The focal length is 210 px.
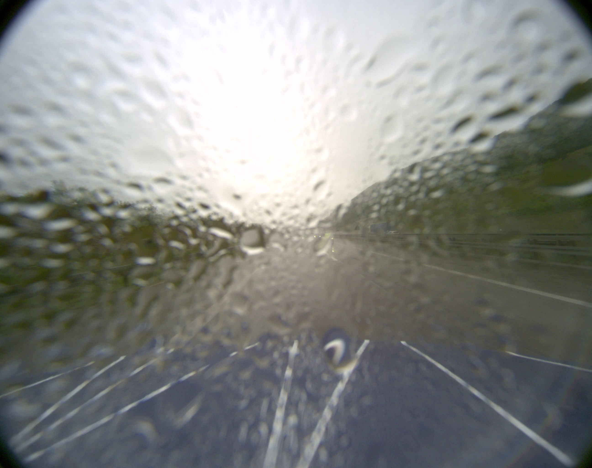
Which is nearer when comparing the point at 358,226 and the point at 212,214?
the point at 212,214

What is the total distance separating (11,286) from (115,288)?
2.48m

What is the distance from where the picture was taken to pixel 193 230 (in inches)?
961

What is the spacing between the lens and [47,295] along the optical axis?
4.37m

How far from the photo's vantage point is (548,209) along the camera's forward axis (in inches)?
1219

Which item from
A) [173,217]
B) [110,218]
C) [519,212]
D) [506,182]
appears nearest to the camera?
[110,218]

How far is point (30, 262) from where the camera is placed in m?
7.89

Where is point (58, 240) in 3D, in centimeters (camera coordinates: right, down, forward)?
(-1136, 22, 988)

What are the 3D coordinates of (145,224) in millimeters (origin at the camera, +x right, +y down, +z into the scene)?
(-12980, -1019, 17832)

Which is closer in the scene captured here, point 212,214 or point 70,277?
point 70,277

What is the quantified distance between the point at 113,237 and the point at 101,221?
2.15 meters

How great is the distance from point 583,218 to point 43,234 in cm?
5011

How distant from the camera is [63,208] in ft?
39.7

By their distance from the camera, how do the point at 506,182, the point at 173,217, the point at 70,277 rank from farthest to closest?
the point at 506,182, the point at 173,217, the point at 70,277

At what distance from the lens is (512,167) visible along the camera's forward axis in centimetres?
6192

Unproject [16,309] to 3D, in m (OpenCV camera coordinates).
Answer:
(-5.27, 1.37, 3.90)

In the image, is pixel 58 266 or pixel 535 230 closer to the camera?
pixel 58 266

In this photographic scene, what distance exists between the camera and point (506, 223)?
35.2 m

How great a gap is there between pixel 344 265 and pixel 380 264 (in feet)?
5.69

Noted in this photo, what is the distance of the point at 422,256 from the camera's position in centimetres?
1793

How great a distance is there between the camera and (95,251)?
1068 centimetres

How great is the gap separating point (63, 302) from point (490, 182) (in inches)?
3468

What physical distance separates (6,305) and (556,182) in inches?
2594
